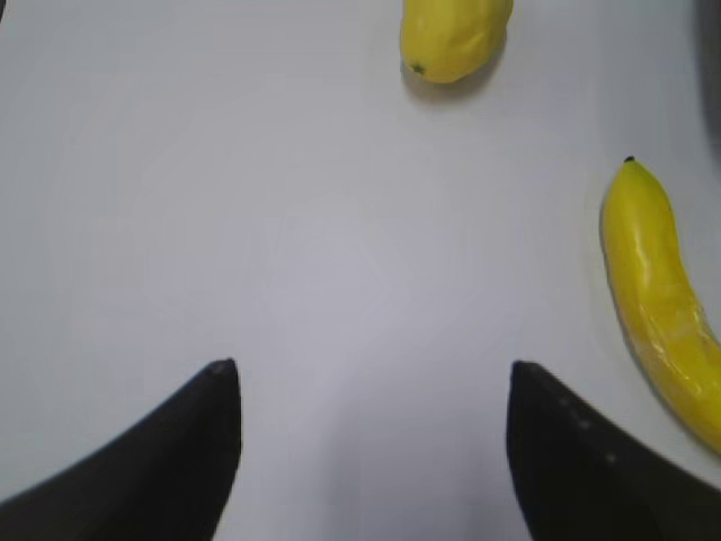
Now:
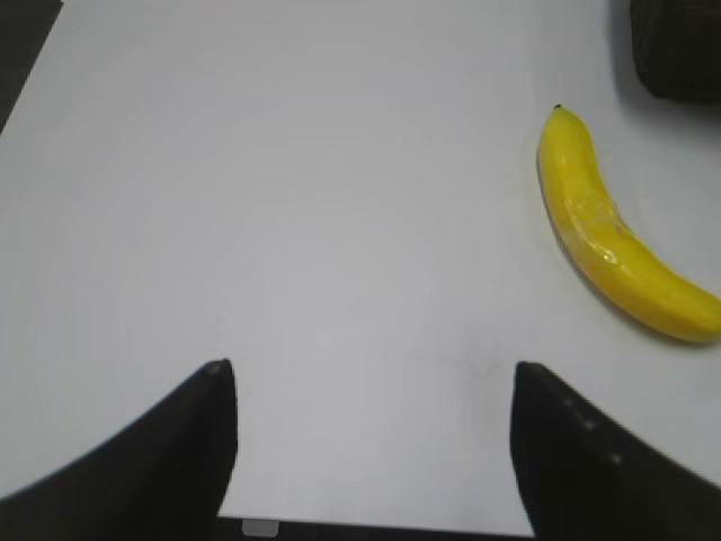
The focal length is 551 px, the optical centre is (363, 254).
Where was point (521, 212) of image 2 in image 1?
[578, 293]
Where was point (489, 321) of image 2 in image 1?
hidden
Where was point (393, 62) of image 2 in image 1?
hidden
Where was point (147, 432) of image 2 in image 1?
on the gripper
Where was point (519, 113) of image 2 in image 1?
[577, 146]
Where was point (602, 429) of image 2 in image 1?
on the gripper
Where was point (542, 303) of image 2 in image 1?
hidden
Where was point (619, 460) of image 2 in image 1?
on the gripper
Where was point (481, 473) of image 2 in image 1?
out of view
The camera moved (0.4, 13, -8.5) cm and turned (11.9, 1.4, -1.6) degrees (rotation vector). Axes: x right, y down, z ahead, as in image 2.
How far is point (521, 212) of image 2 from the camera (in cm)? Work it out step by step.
Same point in image 1: (578, 293)
Lens distortion: small
With the camera's turn undone = (578, 293) rotated by (-11.9, -1.4, 1.6) degrees = (568, 417)
Disparity in y = 417 - 212 = 205 px
Pixels from centre = 417 - 254 = 163 px
Depth = (focal length * move down - pixels from centre * move ahead) / disparity = (551 * 13 - 163 * (-8.5)) / 205 = (7163 - (-1385.5)) / 205 = 8548.5 / 205 = 41.7 cm
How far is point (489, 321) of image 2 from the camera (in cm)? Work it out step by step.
Same point in image 1: hidden, so can't triangulate
Estimated depth ~ 37.5 cm
